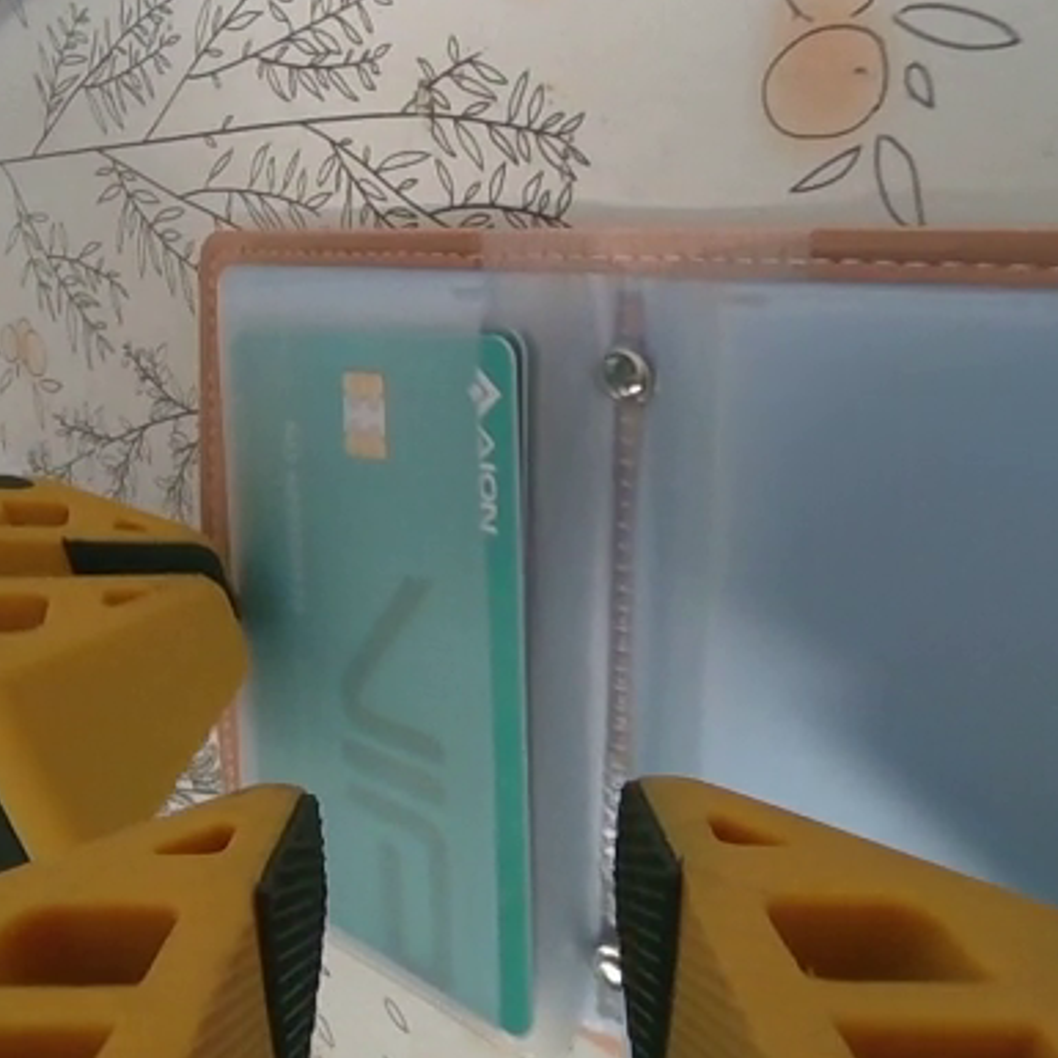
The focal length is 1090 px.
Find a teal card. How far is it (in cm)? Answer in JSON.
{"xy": [372, 441], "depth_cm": 14.0}
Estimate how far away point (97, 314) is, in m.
0.204
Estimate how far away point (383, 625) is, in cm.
14.3
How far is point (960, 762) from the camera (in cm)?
10.4
